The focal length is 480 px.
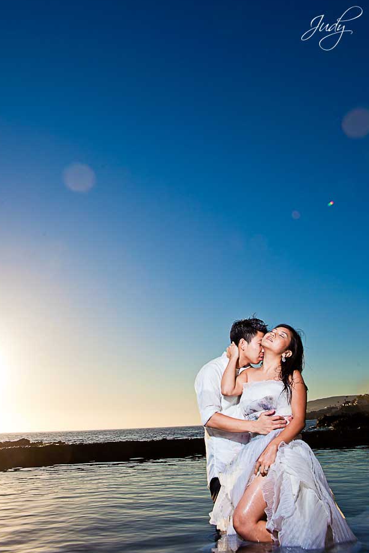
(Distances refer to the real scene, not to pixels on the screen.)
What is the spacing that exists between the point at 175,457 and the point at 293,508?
785 inches

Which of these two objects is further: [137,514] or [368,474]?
[368,474]

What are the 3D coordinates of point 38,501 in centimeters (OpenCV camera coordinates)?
(-336, 518, 1112)

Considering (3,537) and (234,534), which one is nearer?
(234,534)

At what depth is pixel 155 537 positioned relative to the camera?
6.77 metres

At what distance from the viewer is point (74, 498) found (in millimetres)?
11306

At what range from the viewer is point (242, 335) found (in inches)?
240

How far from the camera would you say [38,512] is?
9404mm

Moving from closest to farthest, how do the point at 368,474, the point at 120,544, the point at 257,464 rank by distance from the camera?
the point at 257,464, the point at 120,544, the point at 368,474

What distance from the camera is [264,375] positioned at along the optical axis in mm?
5935

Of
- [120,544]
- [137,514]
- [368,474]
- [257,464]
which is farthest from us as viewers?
[368,474]

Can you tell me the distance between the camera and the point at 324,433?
106 ft

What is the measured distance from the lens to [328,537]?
5257 millimetres

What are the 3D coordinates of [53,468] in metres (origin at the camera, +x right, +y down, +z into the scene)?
(-5.96, 8.73, 21.95)

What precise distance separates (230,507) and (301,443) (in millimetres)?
1178

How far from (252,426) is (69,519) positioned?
4847mm

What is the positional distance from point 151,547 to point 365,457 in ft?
46.3

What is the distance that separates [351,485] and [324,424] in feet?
144

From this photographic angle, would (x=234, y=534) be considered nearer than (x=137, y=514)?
Yes

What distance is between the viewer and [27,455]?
28.7 metres

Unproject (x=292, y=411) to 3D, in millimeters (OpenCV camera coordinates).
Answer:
(1239, 1560, 5530)

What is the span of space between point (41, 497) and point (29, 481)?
4880 millimetres

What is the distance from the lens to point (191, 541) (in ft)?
20.8
